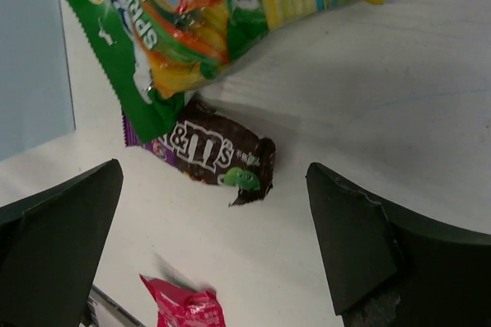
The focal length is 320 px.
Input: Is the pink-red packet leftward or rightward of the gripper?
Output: left
